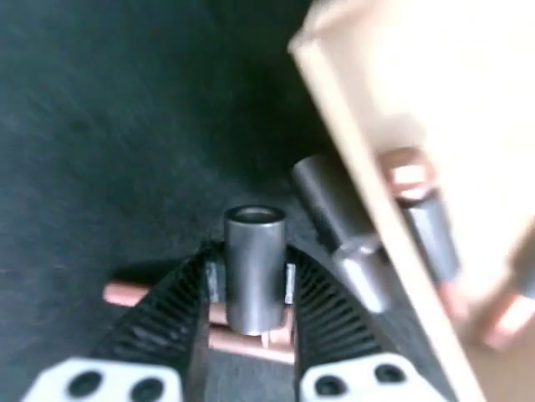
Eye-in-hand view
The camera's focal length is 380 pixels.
**How far is the copper bolt at (125, 293) located from the grey sleeve at (255, 288), in millimetres? Answer in JSON.**
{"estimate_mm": 69}

**What's the minimum gripper opening that fits around the grey sleeve, in millimetres? Answer in JSON.**
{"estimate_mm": 19}

**I'm trying to tell which is farther from the camera, the copper bolt or the grey sleeve. Answer in JSON.**
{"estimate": "copper bolt"}

**Give the true size of the grey sleeve along its longest axis. Give it in millimetres. Answer in JSON.**
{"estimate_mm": 42}

**How far does the camera sit from the cardboard box, in millimetres? Answer in JSON.**
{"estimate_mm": 111}

